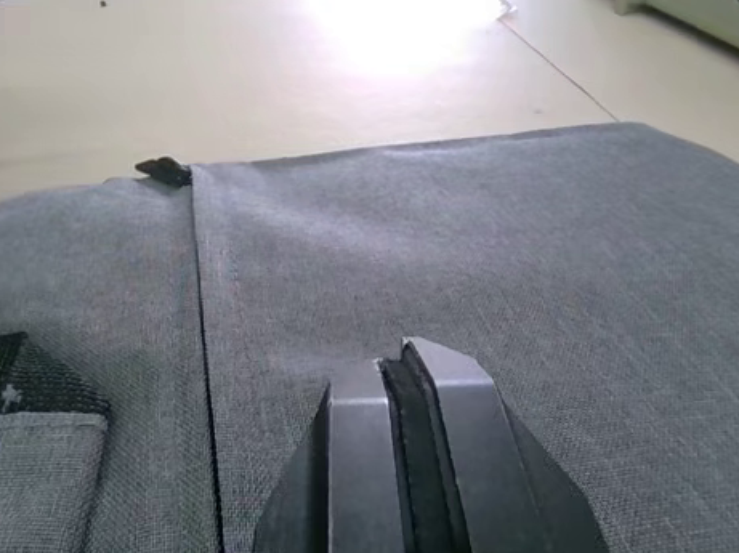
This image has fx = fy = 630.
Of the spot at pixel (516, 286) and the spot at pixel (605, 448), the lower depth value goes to the spot at pixel (605, 448).
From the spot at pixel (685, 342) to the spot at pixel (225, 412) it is 3.8 inches.
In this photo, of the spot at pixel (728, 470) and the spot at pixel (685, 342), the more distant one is the spot at pixel (685, 342).
